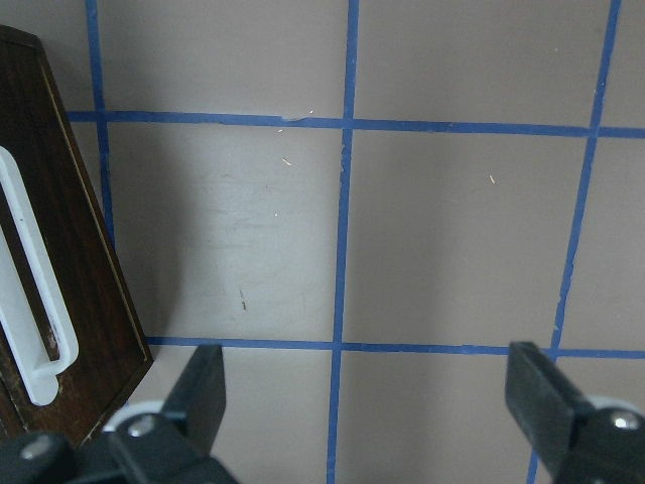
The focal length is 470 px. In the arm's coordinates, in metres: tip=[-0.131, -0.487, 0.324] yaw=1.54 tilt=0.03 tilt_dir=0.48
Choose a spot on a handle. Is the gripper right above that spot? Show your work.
Handle: pixel (38, 372)
Spot straight below the gripper: (343, 203)
Offset right in the picture ≈ -0.216 m
Offset up in the picture ≈ -0.086 m
Picture right, in the arm's axes = (cos(yaw), sin(yaw)) = (cos(1.54), sin(1.54)) = (0.031, 1.000)
Picture up, in the arm's axes = (-sin(yaw), cos(yaw)) = (-1.000, 0.031)
Move = offset right × picture right + offset up × picture up = -0.216 × (0.031, 1.000) + (-0.086) × (-1.000, 0.031) = (0.079, -0.219) m
Target = tip + move = (-0.131, -0.487) + (0.079, -0.219) = (-0.052, -0.706) m
Length of the move = √(0.079² + (-0.219)²) = 0.233 m
Lined up (within 0.02 m)? 0.233 ≥ 0.02, so no
